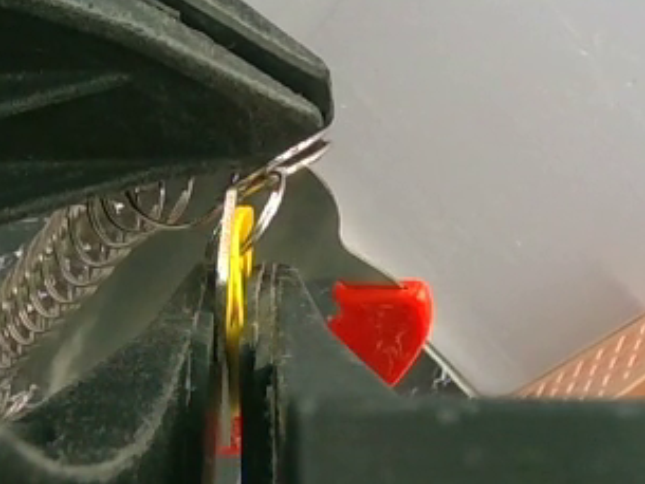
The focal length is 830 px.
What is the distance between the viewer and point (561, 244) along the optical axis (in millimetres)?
704

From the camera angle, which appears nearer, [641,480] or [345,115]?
[641,480]

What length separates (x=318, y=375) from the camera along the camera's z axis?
92 mm

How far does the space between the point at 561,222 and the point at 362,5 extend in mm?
246

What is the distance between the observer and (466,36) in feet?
2.192

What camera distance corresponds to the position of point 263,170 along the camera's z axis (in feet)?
0.511

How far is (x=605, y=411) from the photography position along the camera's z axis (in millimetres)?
39

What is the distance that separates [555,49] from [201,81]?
0.561m

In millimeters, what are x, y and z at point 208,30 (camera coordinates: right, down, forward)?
(-18, -34, 130)

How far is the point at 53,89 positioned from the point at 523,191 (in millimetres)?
612

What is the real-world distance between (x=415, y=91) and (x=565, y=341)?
9.97 inches

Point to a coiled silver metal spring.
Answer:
(60, 271)

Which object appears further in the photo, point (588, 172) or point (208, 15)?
point (588, 172)

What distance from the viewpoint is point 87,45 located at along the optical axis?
12.2 centimetres

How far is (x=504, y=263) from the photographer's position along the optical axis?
737 millimetres

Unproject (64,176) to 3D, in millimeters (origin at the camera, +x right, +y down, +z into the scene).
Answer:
(-45, -12, 143)

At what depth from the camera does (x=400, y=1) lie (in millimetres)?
680

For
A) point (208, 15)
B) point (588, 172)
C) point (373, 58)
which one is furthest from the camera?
point (373, 58)
